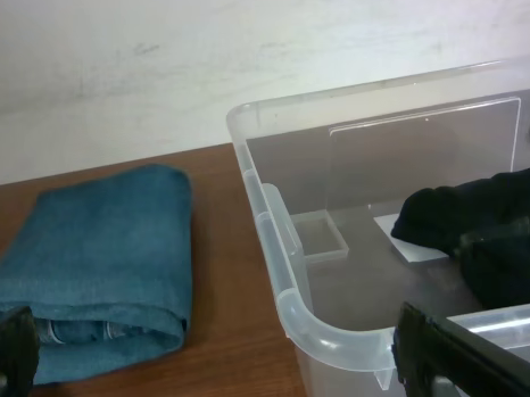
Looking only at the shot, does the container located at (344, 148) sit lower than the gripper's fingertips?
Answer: no
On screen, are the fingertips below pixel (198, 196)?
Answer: yes
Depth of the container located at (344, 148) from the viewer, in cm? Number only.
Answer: 37.4
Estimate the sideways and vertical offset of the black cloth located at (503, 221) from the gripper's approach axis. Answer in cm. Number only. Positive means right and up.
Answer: [+22.5, -7.5]
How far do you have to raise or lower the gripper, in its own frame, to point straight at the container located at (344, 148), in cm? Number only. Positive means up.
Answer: -5.1
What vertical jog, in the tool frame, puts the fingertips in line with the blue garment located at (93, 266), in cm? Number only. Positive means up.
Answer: -12.4
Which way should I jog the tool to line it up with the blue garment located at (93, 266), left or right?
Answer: left
